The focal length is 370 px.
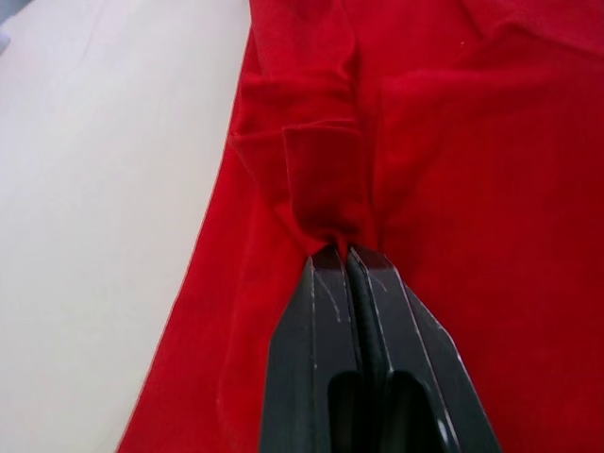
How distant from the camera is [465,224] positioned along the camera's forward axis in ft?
0.324

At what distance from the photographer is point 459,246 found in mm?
97

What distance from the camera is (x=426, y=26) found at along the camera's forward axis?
0.482 ft

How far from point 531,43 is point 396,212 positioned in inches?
3.11

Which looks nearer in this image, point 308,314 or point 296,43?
point 308,314

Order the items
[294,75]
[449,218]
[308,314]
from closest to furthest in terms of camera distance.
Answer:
[308,314] → [449,218] → [294,75]

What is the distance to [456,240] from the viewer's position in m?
0.098

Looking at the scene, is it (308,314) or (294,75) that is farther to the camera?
(294,75)

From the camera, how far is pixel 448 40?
0.139m

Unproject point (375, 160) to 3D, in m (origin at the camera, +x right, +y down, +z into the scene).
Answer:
(0.022, -0.020, 0.113)

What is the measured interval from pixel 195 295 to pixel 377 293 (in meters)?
0.069

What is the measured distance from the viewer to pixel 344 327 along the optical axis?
0.062m

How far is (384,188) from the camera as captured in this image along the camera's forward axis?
10.7cm

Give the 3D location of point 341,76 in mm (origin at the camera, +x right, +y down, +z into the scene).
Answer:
(14, -54, 136)

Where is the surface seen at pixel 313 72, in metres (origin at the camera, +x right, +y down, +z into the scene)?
(0.004, -0.057, 0.137)

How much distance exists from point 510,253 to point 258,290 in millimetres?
67

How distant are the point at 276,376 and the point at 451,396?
0.027m

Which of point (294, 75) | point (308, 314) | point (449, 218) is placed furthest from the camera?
point (294, 75)

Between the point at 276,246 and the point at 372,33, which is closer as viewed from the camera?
the point at 276,246

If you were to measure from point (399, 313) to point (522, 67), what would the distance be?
102mm

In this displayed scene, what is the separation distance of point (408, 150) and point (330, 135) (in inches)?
1.00

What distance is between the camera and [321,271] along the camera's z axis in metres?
0.075

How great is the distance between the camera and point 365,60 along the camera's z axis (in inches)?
5.83
